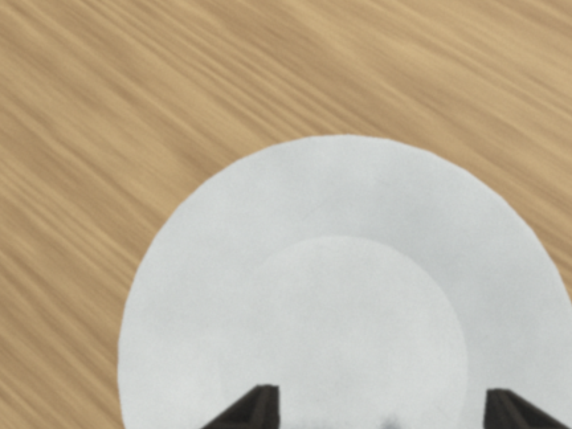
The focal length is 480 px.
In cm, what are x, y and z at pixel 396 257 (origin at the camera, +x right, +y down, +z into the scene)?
(5.5, 2.2, 23.5)

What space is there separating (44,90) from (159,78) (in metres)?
0.077

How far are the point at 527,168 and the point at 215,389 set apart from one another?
19.4 centimetres

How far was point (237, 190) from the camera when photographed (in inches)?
9.88

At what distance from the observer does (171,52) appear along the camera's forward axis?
0.956 feet

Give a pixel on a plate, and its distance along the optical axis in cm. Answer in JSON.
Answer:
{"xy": [354, 340], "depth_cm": 23.8}

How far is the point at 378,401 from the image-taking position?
23.1 cm

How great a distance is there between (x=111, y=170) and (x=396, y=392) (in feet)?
0.661

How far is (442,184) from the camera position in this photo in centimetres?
21.9

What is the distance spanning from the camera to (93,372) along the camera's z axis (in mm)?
286

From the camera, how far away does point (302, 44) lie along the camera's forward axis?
0.267 metres

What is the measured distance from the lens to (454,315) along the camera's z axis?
8.81 inches

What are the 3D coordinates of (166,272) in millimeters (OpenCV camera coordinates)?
(-61, 30, 259)

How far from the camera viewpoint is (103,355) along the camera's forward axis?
0.935 ft
